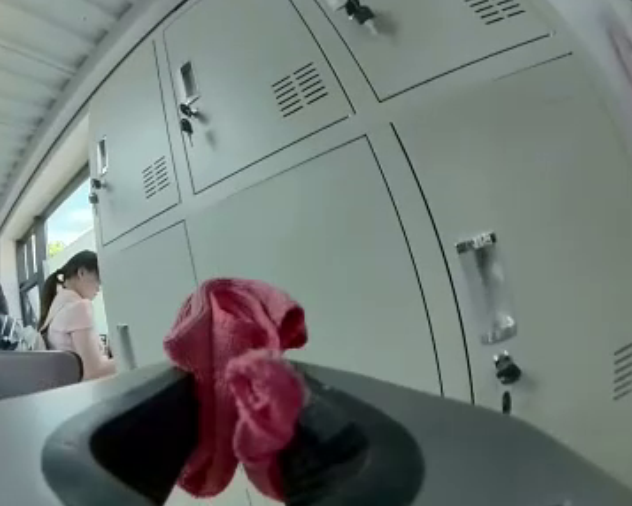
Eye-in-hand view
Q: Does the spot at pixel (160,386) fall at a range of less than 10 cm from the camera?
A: Yes
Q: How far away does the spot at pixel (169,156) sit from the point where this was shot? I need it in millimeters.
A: Around 394 mm
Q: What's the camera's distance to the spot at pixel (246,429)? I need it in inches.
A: Around 3.0 in
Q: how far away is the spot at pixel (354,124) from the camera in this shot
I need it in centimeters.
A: Around 30.9 cm
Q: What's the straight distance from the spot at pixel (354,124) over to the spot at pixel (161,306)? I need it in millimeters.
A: Around 402 mm
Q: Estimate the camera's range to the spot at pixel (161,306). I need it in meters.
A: Around 0.395 m
